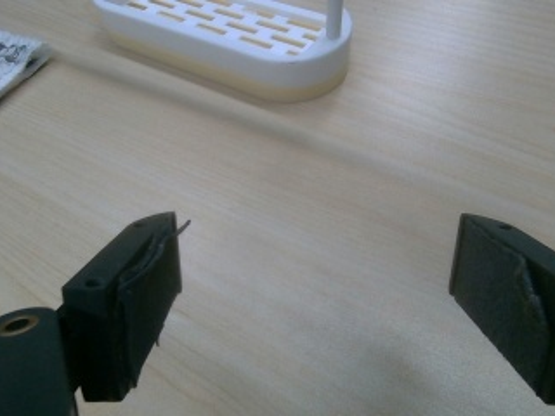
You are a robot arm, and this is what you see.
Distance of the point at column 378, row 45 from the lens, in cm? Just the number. 22.4
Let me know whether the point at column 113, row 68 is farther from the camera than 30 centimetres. No
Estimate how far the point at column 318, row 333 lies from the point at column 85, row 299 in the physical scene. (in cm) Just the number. 9.0
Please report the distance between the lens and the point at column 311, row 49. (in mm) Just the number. 183
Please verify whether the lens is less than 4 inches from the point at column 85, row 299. Yes
